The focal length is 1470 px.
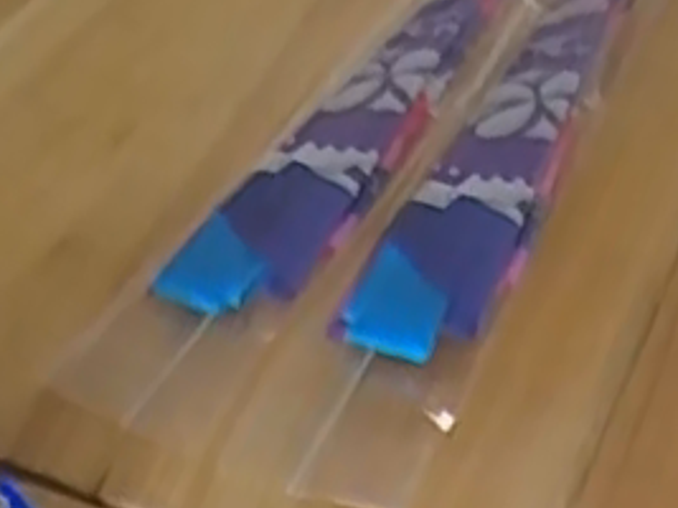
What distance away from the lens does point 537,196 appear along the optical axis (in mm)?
814

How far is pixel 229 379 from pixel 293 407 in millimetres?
37

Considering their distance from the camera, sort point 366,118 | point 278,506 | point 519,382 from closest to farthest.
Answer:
1. point 278,506
2. point 519,382
3. point 366,118

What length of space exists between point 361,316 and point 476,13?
296 millimetres

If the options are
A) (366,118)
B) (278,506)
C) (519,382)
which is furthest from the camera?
(366,118)

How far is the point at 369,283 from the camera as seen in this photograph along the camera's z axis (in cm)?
75.0

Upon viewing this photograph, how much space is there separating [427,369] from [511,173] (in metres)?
0.150

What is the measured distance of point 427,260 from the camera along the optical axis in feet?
2.534

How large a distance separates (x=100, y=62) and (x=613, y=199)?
1.062 feet

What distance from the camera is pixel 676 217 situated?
0.815 metres

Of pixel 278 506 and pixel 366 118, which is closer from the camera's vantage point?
pixel 278 506

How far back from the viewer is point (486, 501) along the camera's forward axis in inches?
26.58

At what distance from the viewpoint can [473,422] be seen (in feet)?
2.330

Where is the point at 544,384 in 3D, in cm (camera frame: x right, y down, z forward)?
(10.3, 6.5, 73.9)

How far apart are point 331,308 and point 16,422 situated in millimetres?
164

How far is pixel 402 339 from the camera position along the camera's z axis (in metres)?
0.734

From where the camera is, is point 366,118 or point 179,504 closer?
point 179,504

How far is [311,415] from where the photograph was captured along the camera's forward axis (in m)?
0.703

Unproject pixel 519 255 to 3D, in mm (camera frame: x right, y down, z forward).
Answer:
(96, 1, 785)

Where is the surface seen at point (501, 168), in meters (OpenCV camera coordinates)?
(0.092, -0.048, 0.827)

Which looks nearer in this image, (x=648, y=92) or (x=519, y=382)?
(x=519, y=382)

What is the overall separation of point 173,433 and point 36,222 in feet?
0.582

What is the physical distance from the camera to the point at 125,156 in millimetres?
878
